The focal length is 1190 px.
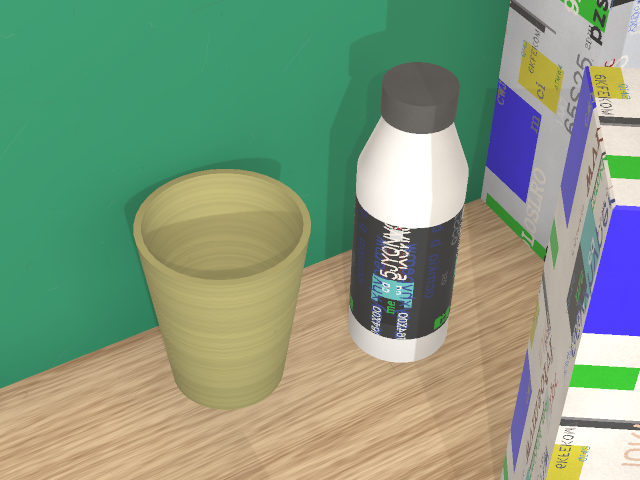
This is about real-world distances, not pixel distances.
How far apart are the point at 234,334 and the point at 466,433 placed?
4.36 inches

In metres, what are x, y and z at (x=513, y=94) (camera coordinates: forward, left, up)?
(0.559, -0.091, 0.069)

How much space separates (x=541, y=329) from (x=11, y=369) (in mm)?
236

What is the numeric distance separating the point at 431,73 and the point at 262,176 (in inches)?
3.27

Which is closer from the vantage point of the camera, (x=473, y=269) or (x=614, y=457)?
(x=614, y=457)

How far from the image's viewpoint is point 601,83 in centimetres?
34.1

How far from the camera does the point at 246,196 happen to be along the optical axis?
1.636 ft

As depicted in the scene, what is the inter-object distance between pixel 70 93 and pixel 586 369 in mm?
217

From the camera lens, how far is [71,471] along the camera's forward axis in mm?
482

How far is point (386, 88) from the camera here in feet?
1.49

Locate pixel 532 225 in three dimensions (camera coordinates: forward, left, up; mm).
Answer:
(580, -104, 7)

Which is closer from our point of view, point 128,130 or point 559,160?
point 128,130

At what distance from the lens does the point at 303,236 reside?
46.5 centimetres

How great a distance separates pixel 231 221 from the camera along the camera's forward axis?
19.96 inches

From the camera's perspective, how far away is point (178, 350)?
48.6 centimetres

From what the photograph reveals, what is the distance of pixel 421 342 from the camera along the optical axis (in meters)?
0.52

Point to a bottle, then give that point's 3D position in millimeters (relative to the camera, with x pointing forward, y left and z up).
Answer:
(408, 217), at (473, -35, 9)

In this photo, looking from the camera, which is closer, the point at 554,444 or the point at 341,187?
the point at 554,444
